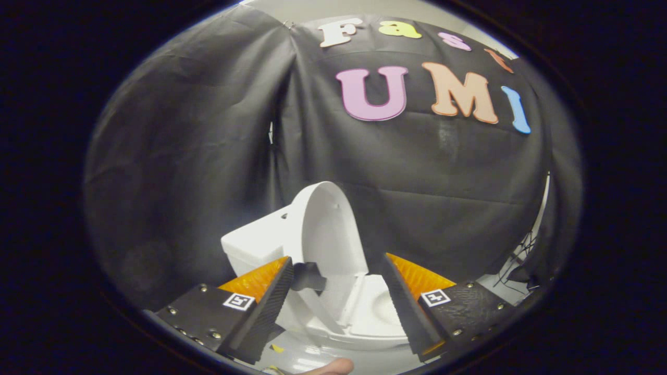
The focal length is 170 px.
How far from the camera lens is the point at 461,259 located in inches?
24.99

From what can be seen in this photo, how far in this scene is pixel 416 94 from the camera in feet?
1.81

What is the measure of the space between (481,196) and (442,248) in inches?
13.18

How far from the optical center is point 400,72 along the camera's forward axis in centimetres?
53.4

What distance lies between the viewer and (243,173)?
61.6cm

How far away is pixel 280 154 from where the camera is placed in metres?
0.74

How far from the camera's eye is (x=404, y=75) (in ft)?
1.76

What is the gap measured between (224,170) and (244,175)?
0.09 meters

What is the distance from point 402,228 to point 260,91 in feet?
3.15

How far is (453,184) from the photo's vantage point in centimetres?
60.8

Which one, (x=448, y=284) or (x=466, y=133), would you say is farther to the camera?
(x=466, y=133)

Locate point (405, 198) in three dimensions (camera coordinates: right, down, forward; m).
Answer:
(0.290, 0.019, 0.695)

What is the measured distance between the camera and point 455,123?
1.773 feet

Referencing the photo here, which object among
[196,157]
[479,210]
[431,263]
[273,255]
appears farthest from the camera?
[431,263]

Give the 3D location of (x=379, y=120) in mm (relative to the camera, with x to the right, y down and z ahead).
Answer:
(178, -367, 656)

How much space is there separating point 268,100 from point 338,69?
1.288 feet

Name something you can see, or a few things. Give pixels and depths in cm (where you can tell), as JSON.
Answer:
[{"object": "white tank", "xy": [255, 242], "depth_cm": 25.7}, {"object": "pale floor", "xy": [312, 357]}, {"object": "white toilet", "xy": [365, 312]}]

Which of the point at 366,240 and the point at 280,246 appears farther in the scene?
the point at 366,240
